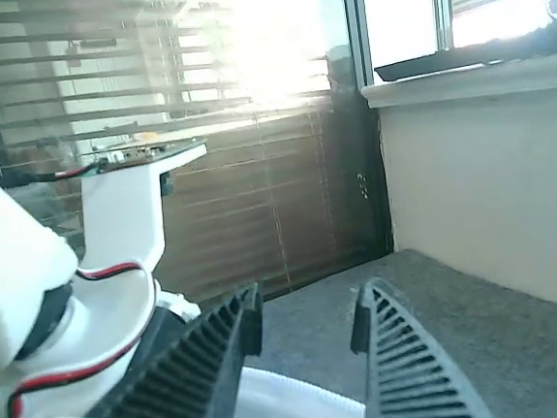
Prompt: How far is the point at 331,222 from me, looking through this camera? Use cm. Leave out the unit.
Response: 66.7

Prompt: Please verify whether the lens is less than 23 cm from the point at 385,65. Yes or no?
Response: no

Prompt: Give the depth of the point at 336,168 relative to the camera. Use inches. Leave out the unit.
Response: 25.8

